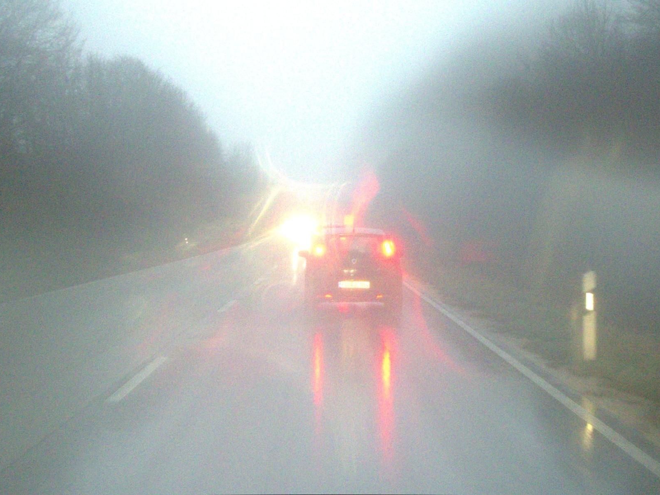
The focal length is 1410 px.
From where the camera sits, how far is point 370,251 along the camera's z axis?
903 inches

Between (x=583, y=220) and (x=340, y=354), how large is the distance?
8.09 metres

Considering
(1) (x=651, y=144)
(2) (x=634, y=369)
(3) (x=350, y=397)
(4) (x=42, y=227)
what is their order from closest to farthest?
1. (2) (x=634, y=369)
2. (3) (x=350, y=397)
3. (1) (x=651, y=144)
4. (4) (x=42, y=227)

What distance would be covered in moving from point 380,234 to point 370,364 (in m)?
2.11

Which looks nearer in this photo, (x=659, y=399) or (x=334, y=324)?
(x=659, y=399)

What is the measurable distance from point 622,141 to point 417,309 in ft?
69.9

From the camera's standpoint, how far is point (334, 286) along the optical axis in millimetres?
22936

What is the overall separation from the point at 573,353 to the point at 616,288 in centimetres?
131

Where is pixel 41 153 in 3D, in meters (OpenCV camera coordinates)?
(-10.52, -3.40, 51.52)

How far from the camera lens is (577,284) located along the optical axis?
50.6ft

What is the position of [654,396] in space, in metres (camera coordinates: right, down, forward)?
(2.92, 1.33, 12.77)

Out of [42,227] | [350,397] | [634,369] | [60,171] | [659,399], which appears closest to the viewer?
[659,399]

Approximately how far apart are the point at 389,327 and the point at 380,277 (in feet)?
2.66

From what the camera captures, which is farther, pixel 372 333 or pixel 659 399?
pixel 372 333

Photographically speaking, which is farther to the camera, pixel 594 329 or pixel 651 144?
pixel 651 144

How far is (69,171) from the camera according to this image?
5233cm

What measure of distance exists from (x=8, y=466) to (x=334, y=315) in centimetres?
1404

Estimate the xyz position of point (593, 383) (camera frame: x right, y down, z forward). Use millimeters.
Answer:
(2852, 1469, 15332)

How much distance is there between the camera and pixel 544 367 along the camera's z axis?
15502 mm

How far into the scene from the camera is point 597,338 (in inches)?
607

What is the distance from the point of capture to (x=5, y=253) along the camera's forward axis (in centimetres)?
4023

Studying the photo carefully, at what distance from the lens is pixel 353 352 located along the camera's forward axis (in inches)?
900

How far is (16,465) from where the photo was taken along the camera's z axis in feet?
29.4
